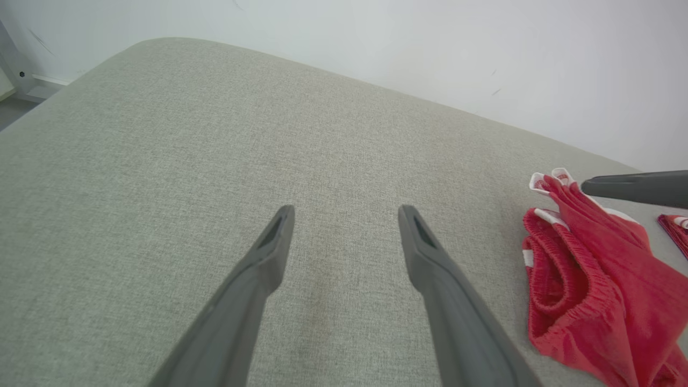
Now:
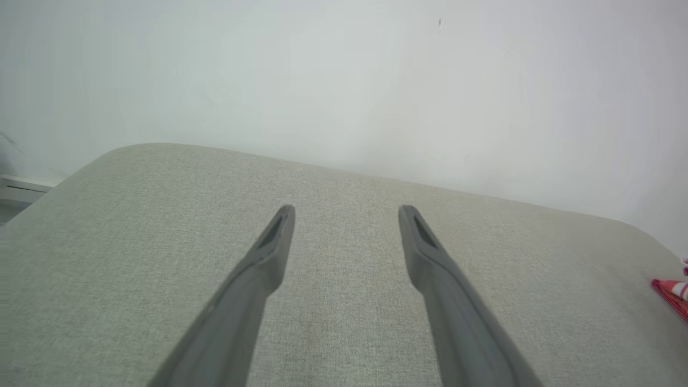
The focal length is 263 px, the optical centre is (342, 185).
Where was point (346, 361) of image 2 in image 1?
[367, 220]
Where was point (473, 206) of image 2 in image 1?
[496, 128]
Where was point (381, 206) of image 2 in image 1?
[406, 113]
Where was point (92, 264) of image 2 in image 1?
[140, 125]
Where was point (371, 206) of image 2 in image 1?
[396, 112]
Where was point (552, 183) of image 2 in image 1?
[579, 125]
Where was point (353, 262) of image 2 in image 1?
[377, 151]
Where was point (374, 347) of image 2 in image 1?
[391, 214]
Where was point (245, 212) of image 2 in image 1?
[276, 100]
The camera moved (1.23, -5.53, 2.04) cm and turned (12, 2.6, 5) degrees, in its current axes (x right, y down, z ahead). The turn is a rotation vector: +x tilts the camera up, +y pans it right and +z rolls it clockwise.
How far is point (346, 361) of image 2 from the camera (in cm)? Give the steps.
Same point in image 1: (367, 220)
Lens distortion: small
Corrected for the turn = (367, 220) rotated by (-12, -2.6, -5) degrees = (362, 276)
Shift in y = 276 - 361 = -85 px
Pixels from centre = 276 - 185 = 91 px
Depth = (focal length * move down - pixels from centre * move ahead) / shift = (263 * (-5.53) - 91 * 2.04) / (-85) = (-1454.39 - 185.64) / (-85) = -1640.03 / (-85) = 19.3 cm
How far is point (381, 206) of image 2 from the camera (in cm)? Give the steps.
Same point in image 1: (406, 113)
Lens distortion: small
Corrected for the turn = (406, 113) rotated by (-12, -2.6, -5) degrees = (388, 166)
Shift in y = 166 - 206 = -40 px
Pixels from centre = 166 - 185 = -19 px
Depth = (focal length * move down - pixels from centre * move ahead) / shift = (263 * (-5.53) - (-19) * 2.04) / (-40) = (-1454.39 - (-38.76)) / (-40) = -1415.63 / (-40) = 35.4 cm
